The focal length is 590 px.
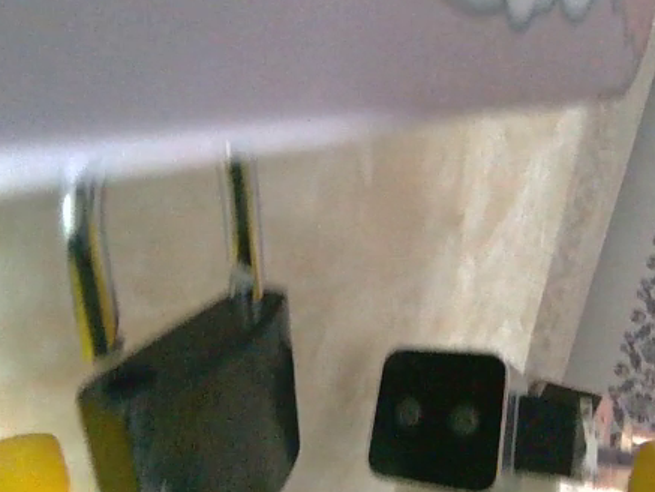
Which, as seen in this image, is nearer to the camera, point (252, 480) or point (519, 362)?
point (252, 480)

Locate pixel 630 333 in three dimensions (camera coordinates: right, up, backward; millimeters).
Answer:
(322, -93, -614)

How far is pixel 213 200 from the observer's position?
0.437ft

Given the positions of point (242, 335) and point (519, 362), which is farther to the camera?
point (519, 362)

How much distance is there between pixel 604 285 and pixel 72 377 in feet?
2.065

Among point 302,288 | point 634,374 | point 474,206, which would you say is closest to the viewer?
point 302,288

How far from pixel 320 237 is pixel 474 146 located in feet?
0.348

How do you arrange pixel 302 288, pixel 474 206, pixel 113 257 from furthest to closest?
pixel 474 206 > pixel 302 288 > pixel 113 257

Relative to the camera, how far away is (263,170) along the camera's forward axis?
14.4 cm

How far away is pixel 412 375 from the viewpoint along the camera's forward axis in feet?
0.603

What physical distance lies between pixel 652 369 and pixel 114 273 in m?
0.624

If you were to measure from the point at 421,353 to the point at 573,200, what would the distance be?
286 millimetres

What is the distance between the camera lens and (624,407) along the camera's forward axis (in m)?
0.604

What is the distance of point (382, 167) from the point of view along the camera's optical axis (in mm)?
190

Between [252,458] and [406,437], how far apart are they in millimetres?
104

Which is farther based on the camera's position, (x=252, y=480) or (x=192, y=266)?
(x=192, y=266)

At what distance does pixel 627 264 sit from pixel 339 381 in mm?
533

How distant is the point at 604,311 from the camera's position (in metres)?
0.630

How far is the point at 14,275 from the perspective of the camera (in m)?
0.100

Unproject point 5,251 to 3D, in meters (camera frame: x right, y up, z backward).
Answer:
(-0.053, -0.001, -0.098)

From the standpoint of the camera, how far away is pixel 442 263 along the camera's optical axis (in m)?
0.251

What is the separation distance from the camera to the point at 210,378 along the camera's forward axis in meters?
0.071

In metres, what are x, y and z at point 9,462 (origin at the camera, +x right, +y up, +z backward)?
(-0.043, -0.029, -0.080)
